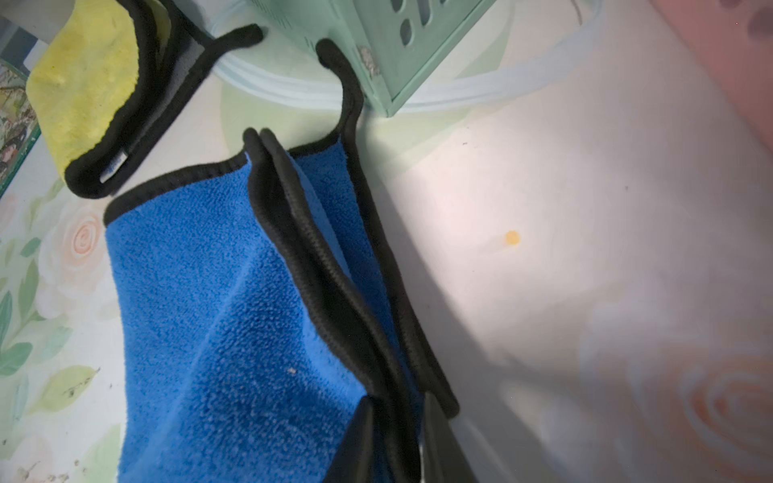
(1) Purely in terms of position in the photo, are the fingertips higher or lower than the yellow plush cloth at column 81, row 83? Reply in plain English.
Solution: The fingertips are lower in the photo.
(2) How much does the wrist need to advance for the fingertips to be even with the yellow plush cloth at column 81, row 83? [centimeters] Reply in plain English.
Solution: The yellow plush cloth at column 81, row 83: 19.8 centimeters.
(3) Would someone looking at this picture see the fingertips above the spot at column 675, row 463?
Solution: Yes.
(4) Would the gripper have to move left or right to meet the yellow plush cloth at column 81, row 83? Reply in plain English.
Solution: It's left for the yellow plush cloth at column 81, row 83.
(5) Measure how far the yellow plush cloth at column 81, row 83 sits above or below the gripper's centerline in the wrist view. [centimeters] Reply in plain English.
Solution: Offset is 10.4 centimeters up.
